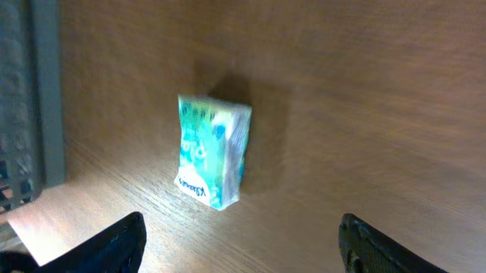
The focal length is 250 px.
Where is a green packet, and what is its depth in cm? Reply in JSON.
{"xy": [215, 120], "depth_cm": 15.6}
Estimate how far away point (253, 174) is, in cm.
18.6
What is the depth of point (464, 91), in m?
0.112
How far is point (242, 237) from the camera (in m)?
0.203
